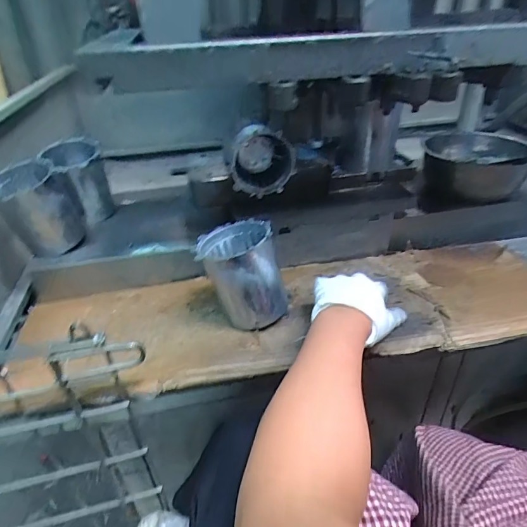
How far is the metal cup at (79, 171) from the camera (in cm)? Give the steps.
Edge pixels: (58, 141), (112, 215)
Actual size ≈ 15.3 cm
Size in pixels = √((112 - 58)² + (215 - 141)²) = 92 px
Focal length ≈ 390 px
Distance from the camera = focal length · actual size / size in pixels = 390 · 15.3 / 92 = 64.9 cm
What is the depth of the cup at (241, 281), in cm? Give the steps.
Edge pixels: (229, 223), (253, 330)
Actual size ≈ 14.5 cm
Size in pixels = √((253 - 229)² + (330 - 223)²) = 110 px
Distance from the camera = focal length · actual size / size in pixels = 390 · 14.5 / 110 = 51.4 cm
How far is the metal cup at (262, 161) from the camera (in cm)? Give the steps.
Edge pixels: (259, 123), (259, 198)
Actual size ≈ 11.6 cm
Size in pixels = 198 - 123 = 75 px
Distance from the camera = focal length · actual size / size in pixels = 390 · 11.6 / 75 = 60.3 cm
